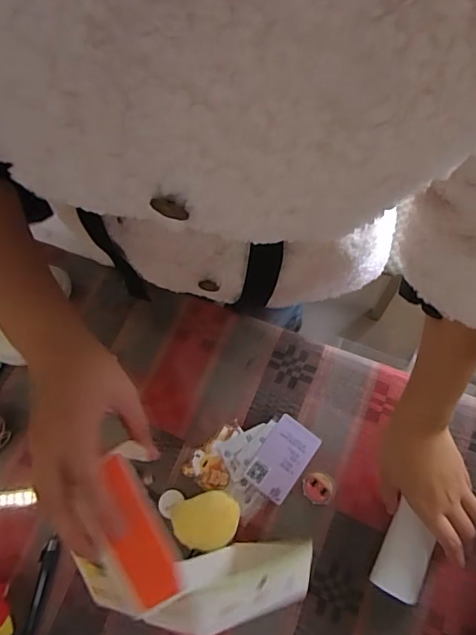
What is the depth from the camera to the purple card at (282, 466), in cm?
54.3
